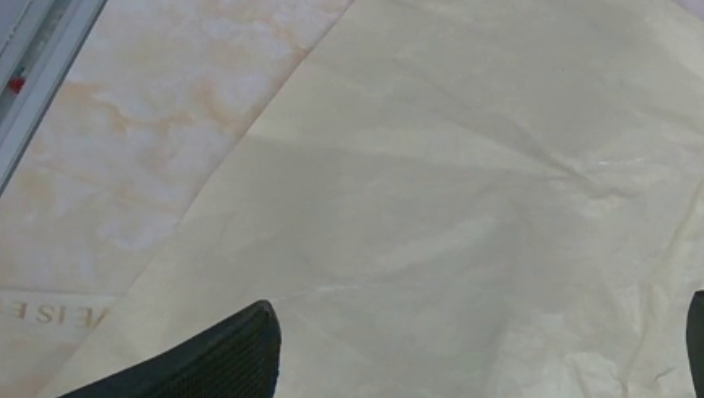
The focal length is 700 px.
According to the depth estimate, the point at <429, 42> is 0.385 m from the camera.
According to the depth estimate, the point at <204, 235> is 0.362 m from the camera.
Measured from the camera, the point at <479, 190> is 0.365 m away.
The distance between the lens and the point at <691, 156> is 0.367 m.
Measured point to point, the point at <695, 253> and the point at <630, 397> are 0.087 m apart.
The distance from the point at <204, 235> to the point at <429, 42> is 0.155 m.
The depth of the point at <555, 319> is 0.346 m.
